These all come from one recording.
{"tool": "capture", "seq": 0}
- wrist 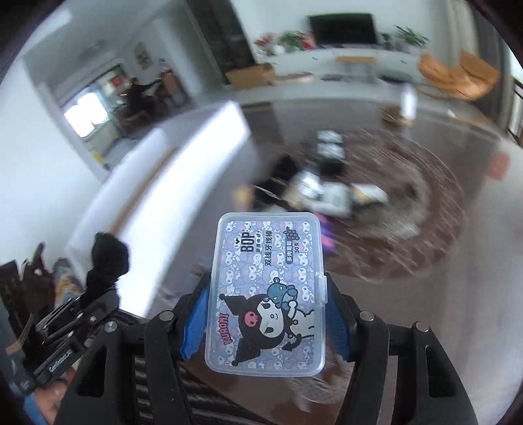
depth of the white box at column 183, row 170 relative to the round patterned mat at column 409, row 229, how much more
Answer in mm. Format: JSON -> {"estimate_mm": 108}
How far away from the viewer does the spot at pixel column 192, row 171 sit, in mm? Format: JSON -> {"estimate_mm": 350}
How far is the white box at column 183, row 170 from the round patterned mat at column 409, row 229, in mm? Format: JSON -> {"estimate_mm": 366}
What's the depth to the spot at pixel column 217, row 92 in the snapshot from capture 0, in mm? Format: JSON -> {"estimate_mm": 3004}
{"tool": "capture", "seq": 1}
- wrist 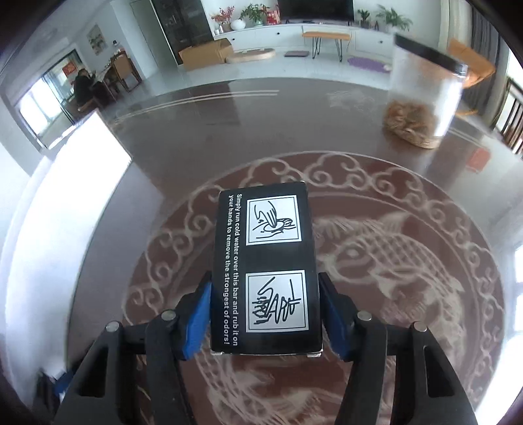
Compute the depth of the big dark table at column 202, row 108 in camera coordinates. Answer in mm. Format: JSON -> {"estimate_mm": 272}
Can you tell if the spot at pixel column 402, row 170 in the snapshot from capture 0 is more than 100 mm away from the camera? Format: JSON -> {"estimate": true}
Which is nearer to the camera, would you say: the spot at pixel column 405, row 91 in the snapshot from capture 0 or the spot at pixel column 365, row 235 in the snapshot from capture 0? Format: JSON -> {"estimate": "spot at pixel column 365, row 235 in the snapshot from capture 0"}
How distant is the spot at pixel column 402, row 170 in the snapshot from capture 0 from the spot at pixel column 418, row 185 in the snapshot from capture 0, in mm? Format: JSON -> {"estimate_mm": 42}
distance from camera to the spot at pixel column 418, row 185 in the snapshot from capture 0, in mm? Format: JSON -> {"estimate_mm": 248}
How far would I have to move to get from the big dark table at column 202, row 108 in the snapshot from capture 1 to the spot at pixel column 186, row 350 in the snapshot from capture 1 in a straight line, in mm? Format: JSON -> {"estimate_mm": 321}
